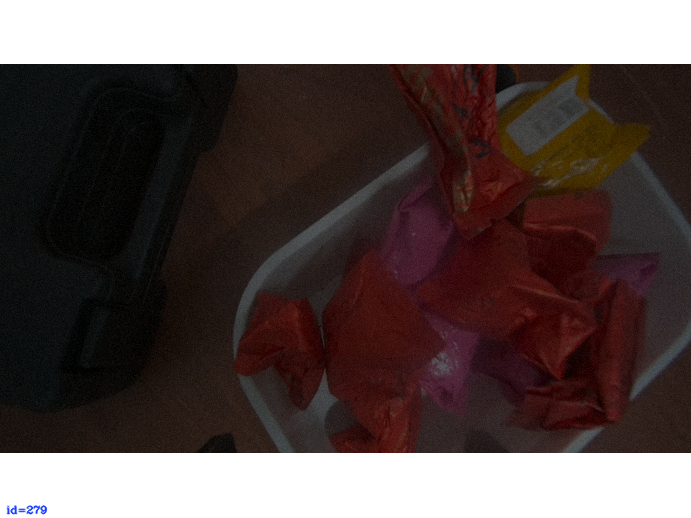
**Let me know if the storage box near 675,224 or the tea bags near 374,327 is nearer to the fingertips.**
the tea bags

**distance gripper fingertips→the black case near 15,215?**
19.2 cm

